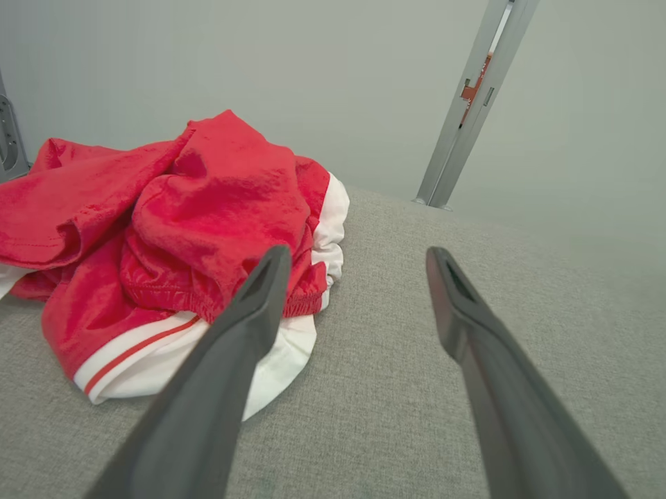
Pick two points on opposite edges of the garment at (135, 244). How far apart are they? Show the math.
Real size ≈ 17.1 cm
Endpoints: (68, 376), (198, 121)
Size in the image = √((198 − 68)² + (376 − 121)²) = 286 px
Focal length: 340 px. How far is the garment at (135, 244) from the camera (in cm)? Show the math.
Distance from the camera = focal length × real size / size in the image = 340 × 17.1 / 286 = 20.3 cm
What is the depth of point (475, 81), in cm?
62.9
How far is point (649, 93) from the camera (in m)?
0.603
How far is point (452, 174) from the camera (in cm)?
73.5
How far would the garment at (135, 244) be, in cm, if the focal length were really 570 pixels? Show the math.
Distance from the camera = focal length × real size / size in the image = 570 × 17.1 / 286 = 34.1 cm
